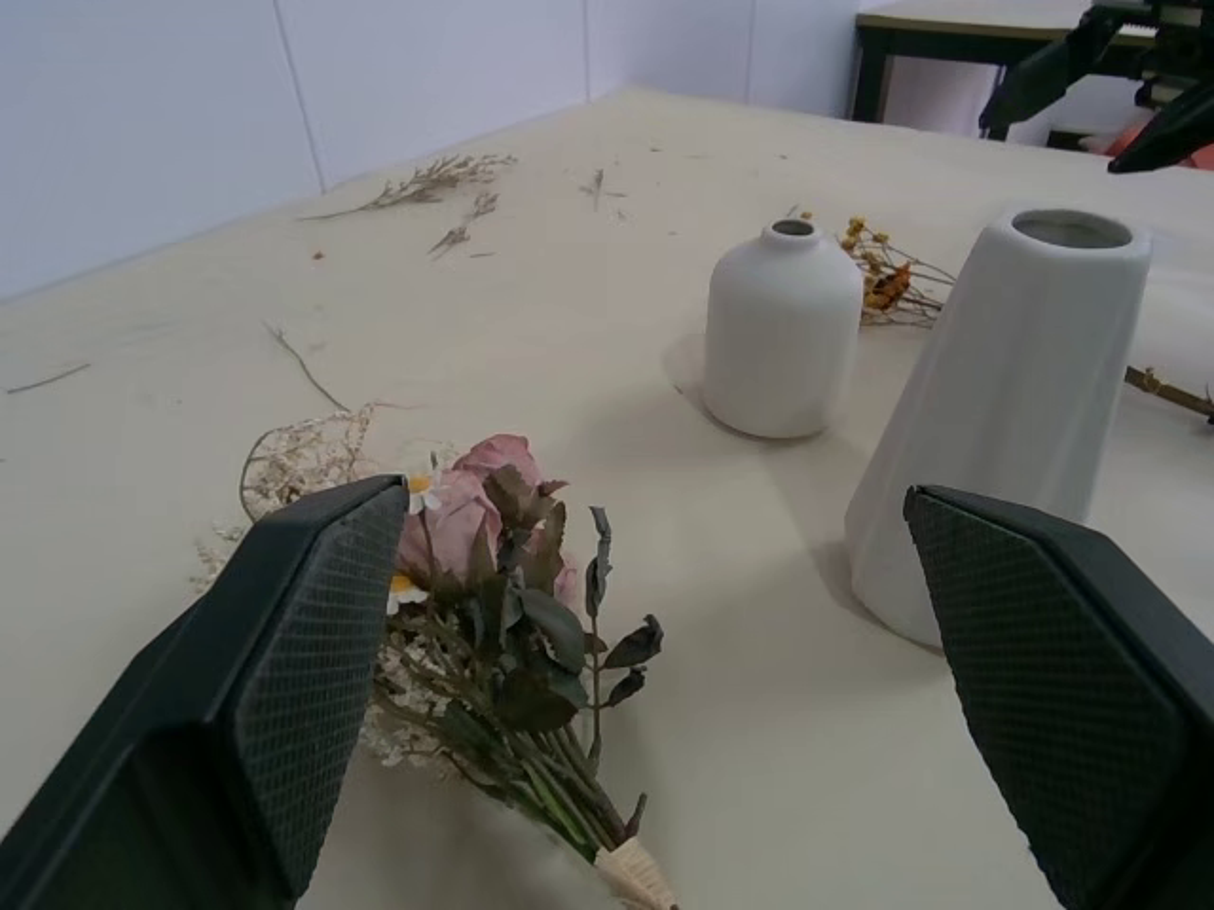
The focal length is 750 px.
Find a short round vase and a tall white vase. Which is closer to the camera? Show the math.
Short round vase: at (786, 292), depth ≈ 33.1 cm
Tall white vase: at (1010, 397), depth ≈ 22.0 cm
Comparison: 22.0 < 33.1
Closer to the camera: tall white vase
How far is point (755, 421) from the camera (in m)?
0.364
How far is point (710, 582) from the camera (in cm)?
29.1
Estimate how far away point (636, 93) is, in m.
0.969
